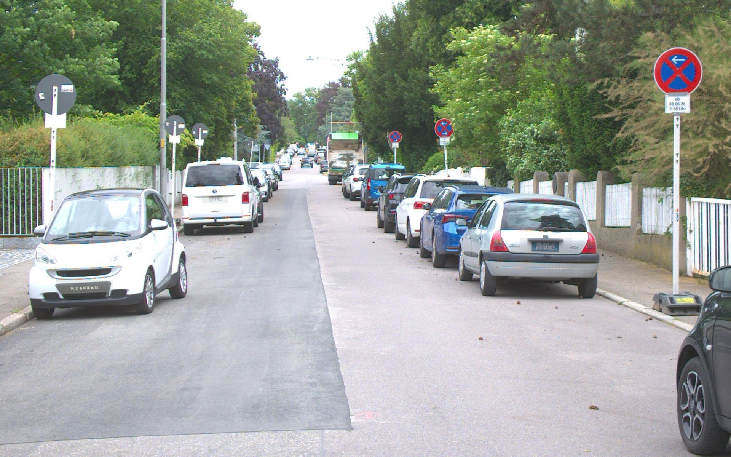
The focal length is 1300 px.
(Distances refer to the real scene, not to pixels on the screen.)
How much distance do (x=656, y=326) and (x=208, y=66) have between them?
39.9m

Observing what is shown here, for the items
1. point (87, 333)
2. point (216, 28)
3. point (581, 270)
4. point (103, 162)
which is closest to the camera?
point (87, 333)

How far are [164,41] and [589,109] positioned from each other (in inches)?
1162

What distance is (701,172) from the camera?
69.3 feet

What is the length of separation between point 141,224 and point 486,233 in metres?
4.72

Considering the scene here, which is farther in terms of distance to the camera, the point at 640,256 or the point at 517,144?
the point at 517,144

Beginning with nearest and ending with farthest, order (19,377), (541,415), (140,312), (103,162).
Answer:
(541,415)
(19,377)
(140,312)
(103,162)

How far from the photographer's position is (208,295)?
18.2m

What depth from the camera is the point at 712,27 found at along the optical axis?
22.5 meters

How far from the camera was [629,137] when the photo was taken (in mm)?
22082

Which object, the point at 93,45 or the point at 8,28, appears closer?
the point at 8,28

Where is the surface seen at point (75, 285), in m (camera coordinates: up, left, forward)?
(-0.74, 3.50, 15.89)

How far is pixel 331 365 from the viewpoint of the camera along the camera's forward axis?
11166mm

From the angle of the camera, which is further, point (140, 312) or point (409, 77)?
point (409, 77)

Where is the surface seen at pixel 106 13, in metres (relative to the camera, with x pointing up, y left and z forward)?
(8.12, 9.98, 50.81)

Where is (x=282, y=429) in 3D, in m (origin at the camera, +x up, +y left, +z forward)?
(-1.32, 0.52, 8.42)

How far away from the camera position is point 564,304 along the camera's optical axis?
17421 millimetres

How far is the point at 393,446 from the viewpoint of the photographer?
309 inches

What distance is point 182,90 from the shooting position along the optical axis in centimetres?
5272

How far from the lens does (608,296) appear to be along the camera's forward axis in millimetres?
18650

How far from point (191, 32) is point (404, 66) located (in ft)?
87.7

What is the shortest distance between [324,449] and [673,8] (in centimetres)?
1853

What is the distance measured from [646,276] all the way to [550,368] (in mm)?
10544
